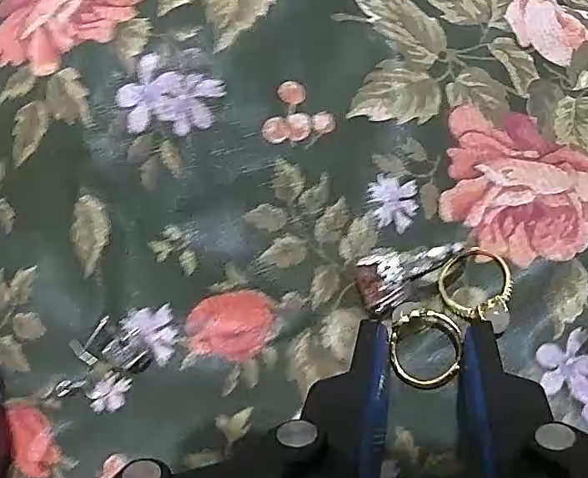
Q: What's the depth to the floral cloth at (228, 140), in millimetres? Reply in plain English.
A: It's 128 millimetres away.
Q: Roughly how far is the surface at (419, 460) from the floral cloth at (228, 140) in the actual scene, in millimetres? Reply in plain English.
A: Estimated: 88 millimetres.
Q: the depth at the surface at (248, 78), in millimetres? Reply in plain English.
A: Around 129 millimetres.
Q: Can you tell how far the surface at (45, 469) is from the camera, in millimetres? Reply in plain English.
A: The surface at (45, 469) sits about 100 millimetres away.
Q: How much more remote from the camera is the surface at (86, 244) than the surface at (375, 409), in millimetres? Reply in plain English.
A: Around 35 millimetres deeper.
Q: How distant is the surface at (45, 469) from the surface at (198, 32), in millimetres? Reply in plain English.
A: Around 114 millimetres, point to point.
